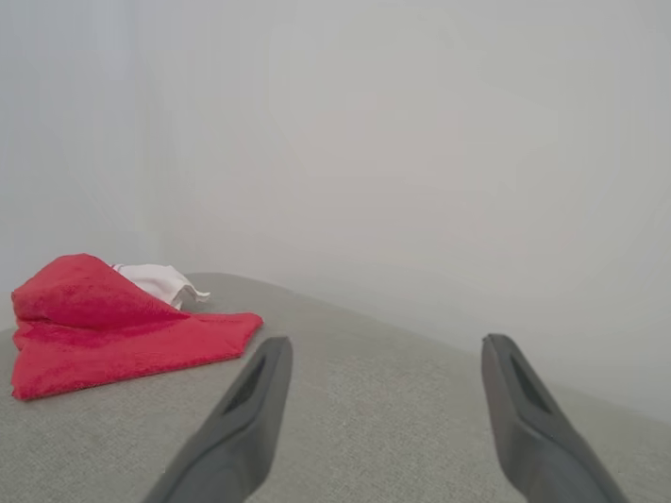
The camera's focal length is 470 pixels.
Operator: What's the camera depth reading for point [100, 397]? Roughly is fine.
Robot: ~16 inches
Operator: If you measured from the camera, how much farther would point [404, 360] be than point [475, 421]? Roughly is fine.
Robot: ~3 inches
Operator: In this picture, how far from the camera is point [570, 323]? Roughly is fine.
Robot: ~21 inches
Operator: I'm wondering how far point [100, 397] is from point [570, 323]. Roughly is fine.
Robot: ~20 inches
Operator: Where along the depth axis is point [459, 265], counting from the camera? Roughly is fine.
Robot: ~24 inches
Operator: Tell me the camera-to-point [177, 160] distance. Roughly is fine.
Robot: ~37 inches
